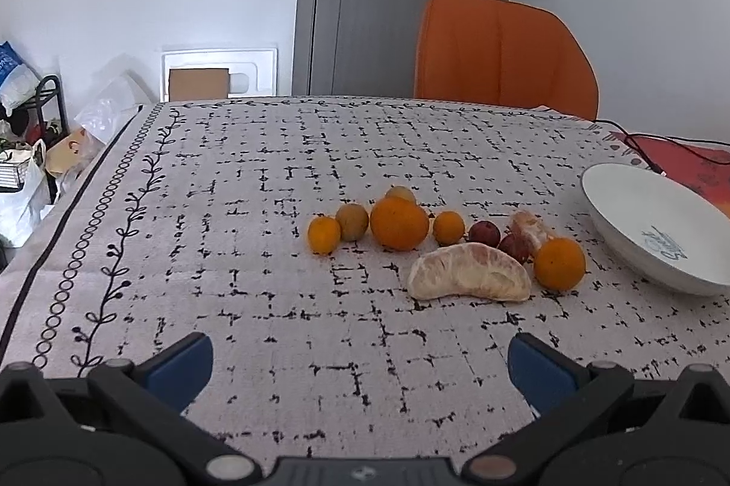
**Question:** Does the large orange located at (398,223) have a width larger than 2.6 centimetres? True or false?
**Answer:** true

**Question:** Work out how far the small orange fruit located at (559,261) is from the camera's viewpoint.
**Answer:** 29.6 centimetres

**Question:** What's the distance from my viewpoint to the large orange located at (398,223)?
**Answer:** 31.2 centimetres

